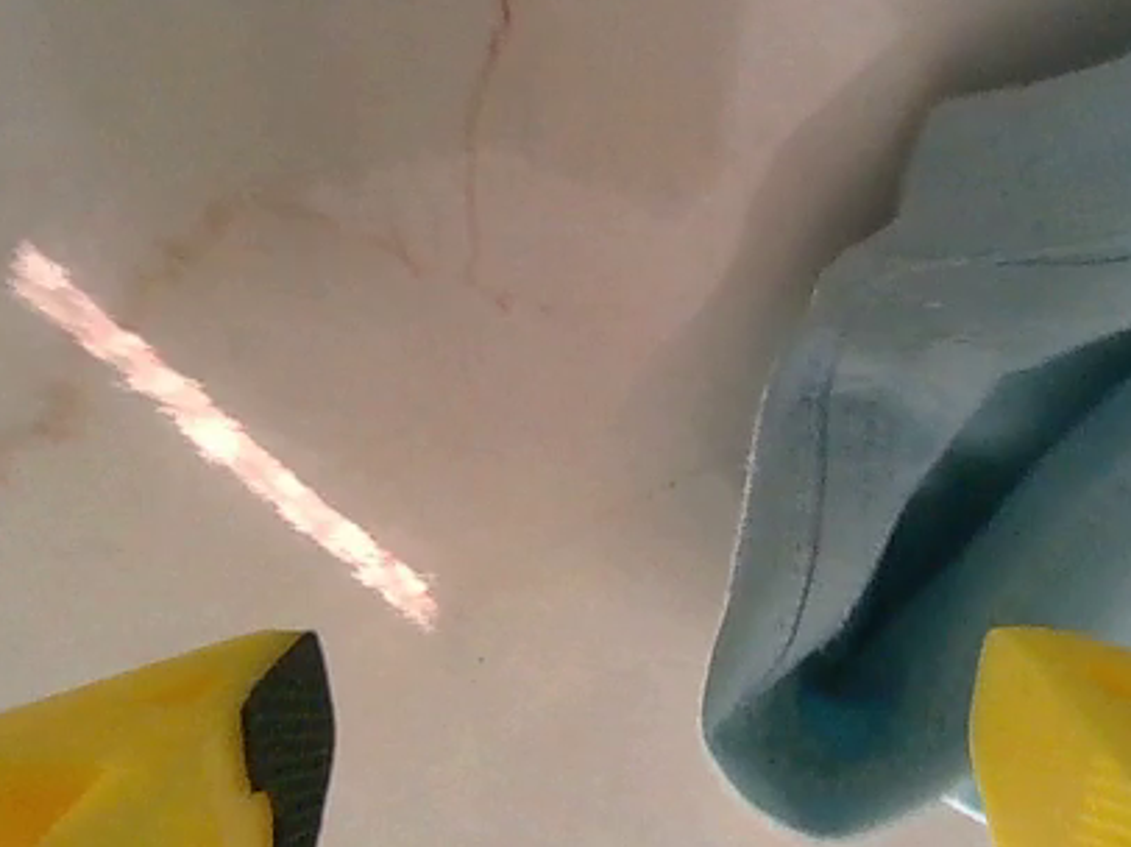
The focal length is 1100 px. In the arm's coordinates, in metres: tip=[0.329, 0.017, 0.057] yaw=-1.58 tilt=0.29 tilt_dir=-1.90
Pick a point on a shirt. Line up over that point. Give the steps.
Shirt: at (1129, 447)
Going straight down, the gripper lands at: (548, 401)
Error right in the picture ~ 0.065 m
Error up in the picture ~ -0.006 m
Picture right, in the arm's axes = (cos(yaw), sin(yaw)) = (cos(-1.58), sin(-1.58)) = (-0.009, -1.000)
Picture up, in the arm's axes = (-sin(yaw), cos(yaw)) = (1.000, -0.009)
Move = error right * picture right + error up * picture up = 0.065 * (-0.009, -1.000) + (-0.006) * (1.000, -0.009) = (-0.007, -0.065) m
Target = tip + move = (0.329, 0.017) + (-0.007, -0.065) = (0.322, -0.048) m
Distance to move = sqrt((-0.007)**2 + (-0.065)**2) = 0.065 m
Lined up already (within 0.02 m)? 0.065 >= 0.02, so no
